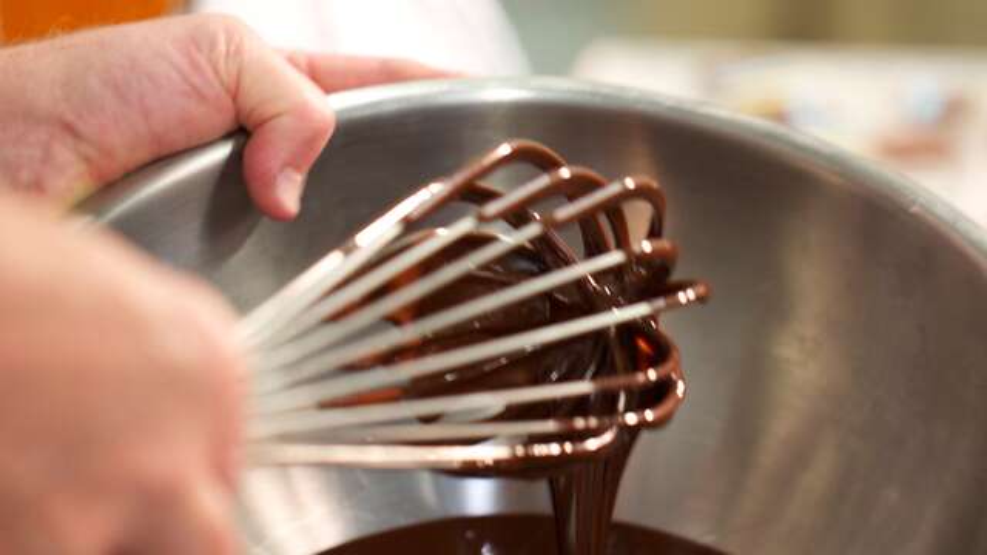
Question: What's the minimum gripper opening that fits around the whisk? (in m) Roughly is fine.
Answer: 0.09 m

